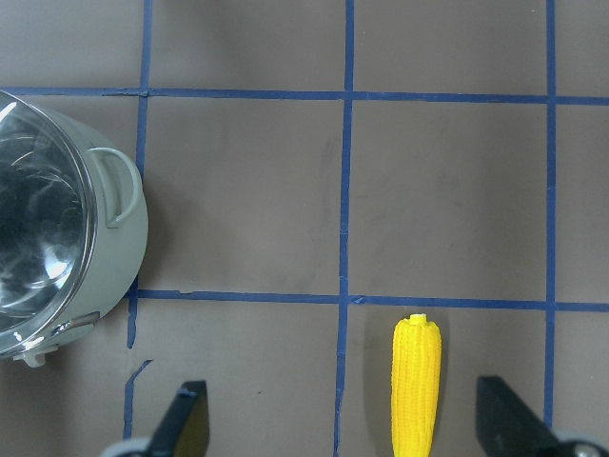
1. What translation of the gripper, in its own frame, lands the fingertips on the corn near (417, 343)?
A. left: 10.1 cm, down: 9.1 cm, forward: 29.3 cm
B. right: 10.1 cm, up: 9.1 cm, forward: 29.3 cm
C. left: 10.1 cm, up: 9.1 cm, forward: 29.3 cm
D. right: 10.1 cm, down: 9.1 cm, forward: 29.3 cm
D.
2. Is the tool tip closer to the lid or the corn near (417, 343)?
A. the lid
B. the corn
B.
